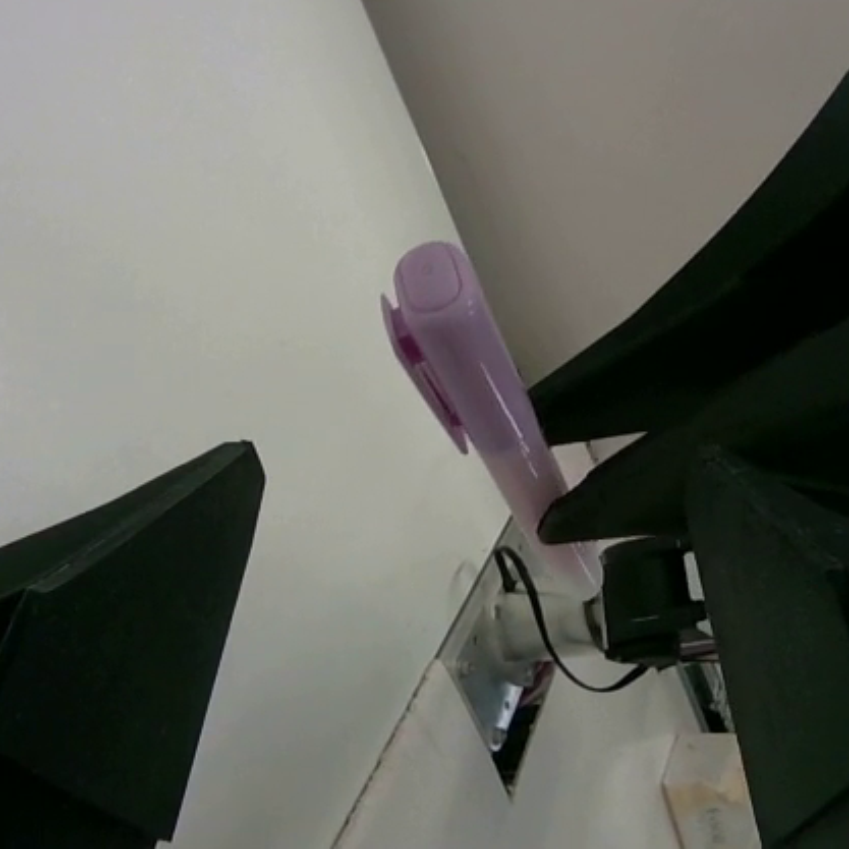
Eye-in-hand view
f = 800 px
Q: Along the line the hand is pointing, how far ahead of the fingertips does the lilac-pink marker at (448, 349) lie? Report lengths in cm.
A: 0.9 cm
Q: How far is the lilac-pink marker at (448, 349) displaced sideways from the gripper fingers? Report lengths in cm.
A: 0.2 cm to the left
